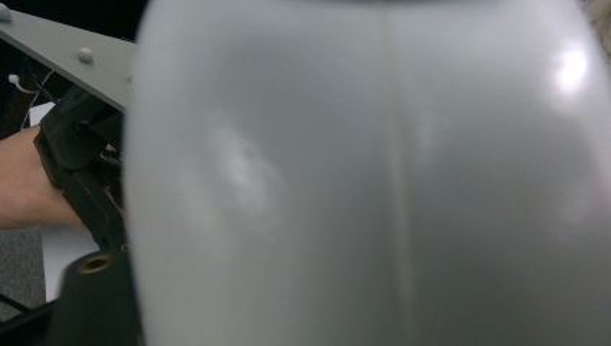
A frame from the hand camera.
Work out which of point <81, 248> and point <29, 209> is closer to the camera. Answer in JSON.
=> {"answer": "point <29, 209>"}
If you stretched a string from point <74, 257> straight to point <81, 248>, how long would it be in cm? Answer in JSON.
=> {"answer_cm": 0.7}
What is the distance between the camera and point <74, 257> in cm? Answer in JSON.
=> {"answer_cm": 23.0}
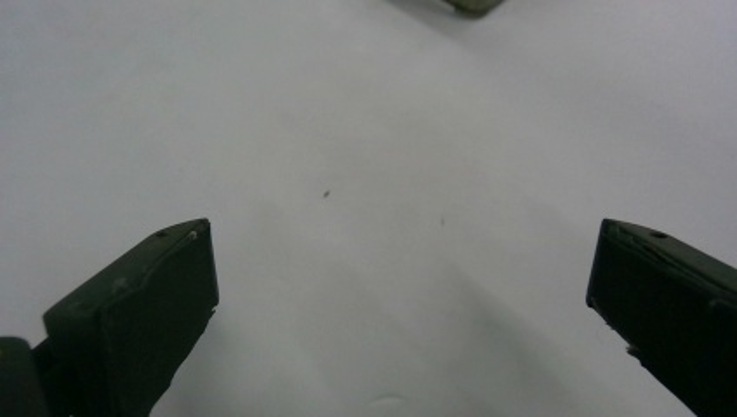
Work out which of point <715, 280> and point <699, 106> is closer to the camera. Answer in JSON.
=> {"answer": "point <715, 280>"}
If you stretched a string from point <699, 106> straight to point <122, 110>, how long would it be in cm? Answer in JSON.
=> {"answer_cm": 25.7}
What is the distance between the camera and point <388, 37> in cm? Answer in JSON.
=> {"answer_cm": 18.5}
